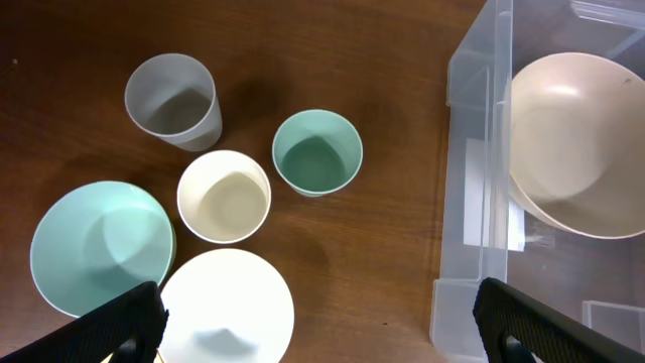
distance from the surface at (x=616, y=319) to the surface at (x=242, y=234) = 16.7 inches
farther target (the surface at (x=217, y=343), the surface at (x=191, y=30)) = the surface at (x=191, y=30)
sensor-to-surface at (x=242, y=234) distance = 13.4 inches
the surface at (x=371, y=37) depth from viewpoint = 16.1 inches
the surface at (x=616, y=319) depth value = 14.3 inches
